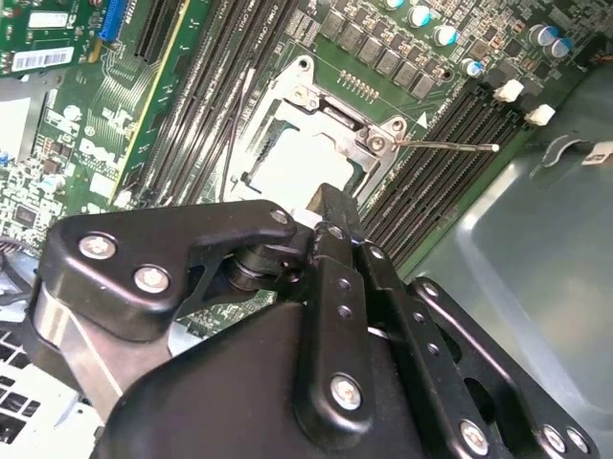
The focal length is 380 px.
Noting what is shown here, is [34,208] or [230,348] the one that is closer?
[230,348]

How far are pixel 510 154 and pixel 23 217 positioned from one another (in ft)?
0.945

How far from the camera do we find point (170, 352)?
0.228 feet

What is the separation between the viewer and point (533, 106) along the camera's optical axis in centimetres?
17.5

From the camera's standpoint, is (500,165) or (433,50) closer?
(433,50)

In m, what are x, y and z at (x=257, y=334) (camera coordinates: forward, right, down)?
(0.074, -0.009, 0.021)

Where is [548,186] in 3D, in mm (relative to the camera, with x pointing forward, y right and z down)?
(178, 116, -19)

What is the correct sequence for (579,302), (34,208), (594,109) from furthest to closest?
1. (34,208)
2. (594,109)
3. (579,302)

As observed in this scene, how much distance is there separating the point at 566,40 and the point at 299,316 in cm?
18.1

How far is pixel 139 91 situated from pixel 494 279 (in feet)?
0.657

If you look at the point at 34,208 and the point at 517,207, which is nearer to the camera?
the point at 517,207

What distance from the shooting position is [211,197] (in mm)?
221

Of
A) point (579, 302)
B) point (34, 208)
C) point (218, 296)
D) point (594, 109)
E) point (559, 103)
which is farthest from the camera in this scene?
point (34, 208)

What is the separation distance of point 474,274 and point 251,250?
0.133 m

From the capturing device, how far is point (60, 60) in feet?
0.509

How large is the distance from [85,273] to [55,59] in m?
0.132

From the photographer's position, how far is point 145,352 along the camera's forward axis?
67mm

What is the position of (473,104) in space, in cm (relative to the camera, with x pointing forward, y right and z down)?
(19.0, 8.5, -6.2)

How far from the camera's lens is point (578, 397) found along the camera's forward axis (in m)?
0.119

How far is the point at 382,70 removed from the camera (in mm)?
178

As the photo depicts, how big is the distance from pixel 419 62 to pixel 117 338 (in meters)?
0.176

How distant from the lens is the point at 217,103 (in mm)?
193

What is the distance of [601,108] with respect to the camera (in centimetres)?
16.7
